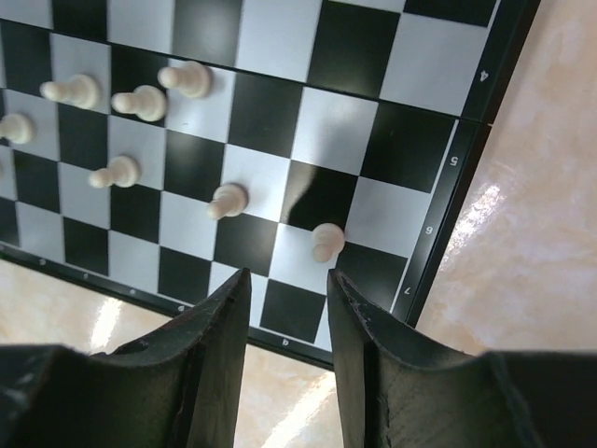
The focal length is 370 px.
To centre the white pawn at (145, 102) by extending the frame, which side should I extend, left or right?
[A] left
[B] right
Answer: [A] left
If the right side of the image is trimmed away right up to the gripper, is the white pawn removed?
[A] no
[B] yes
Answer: [A] no
